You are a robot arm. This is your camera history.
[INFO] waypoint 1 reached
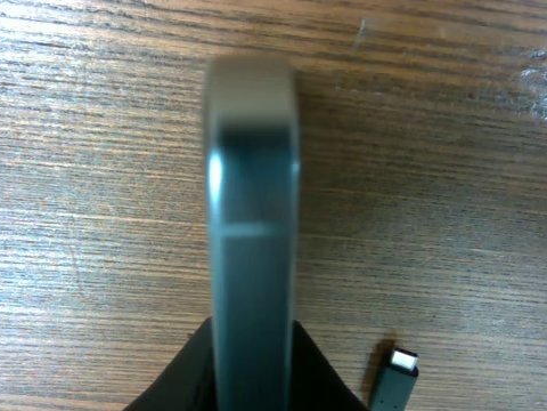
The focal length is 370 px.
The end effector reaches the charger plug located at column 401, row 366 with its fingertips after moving 51 millimetres right, 33 millimetres down and 19 millimetres forward.
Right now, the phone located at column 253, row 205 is 54 millimetres from the gripper tips.
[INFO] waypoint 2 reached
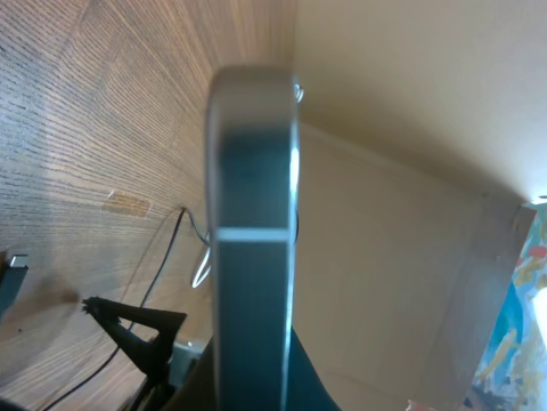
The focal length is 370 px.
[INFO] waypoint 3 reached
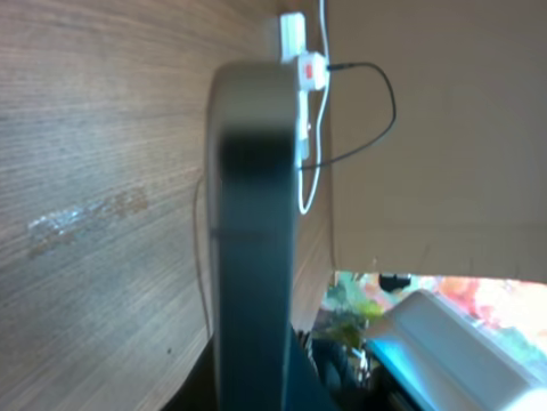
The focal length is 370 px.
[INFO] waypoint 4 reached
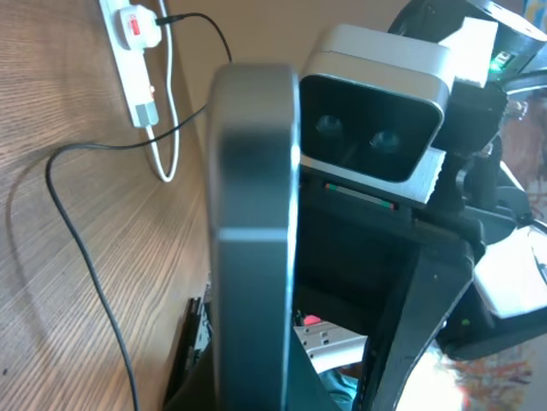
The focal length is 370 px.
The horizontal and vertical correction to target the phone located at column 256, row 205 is 1 millimetre right and 51 millimetres up.
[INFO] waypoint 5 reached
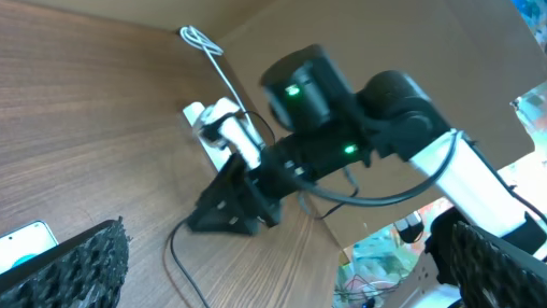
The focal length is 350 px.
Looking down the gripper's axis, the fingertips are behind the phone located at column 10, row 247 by 159 millimetres.
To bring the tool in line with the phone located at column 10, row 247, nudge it left.
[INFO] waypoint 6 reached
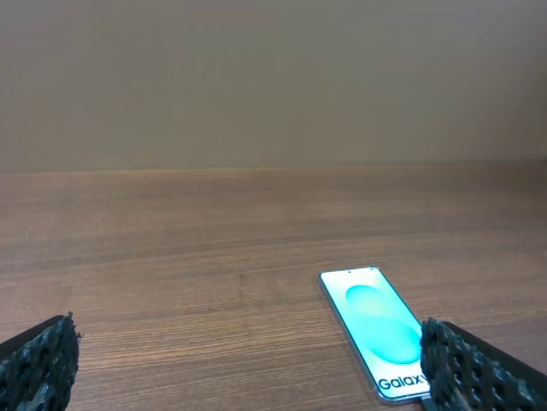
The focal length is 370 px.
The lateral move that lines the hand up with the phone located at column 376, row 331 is 104 millimetres right.
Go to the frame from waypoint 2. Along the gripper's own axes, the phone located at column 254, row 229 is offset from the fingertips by 1 millimetre right, 46 millimetres up and 25 millimetres back.
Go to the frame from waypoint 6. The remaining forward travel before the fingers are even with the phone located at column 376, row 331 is 169 millimetres.
